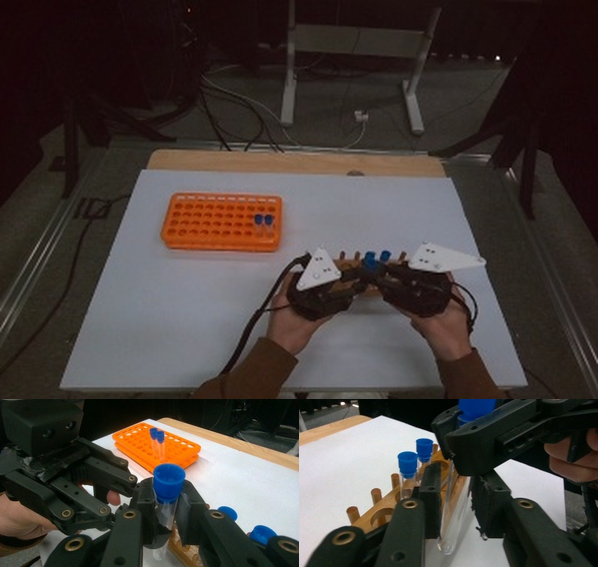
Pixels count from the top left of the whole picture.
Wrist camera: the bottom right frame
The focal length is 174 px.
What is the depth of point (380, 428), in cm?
45.4
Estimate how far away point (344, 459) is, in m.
0.335
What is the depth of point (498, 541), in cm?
23.2
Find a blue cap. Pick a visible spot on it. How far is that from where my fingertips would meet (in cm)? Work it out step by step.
Where the fingertips would meet: at (455, 483), depth ≈ 11.4 cm
Blue cap: at (479, 400), depth ≈ 7.5 cm
Ahead = object depth - fingertip depth = 7.5 - 11.4 = -3.9 cm
Right of the fingertips ≈ 0.7 cm
Down from the fingertips ≈ -3.8 cm
Distance = √(ahead² + right² + down²) = √((-3.9)² + 0.7² + (-3.8)²) = 5.5 cm
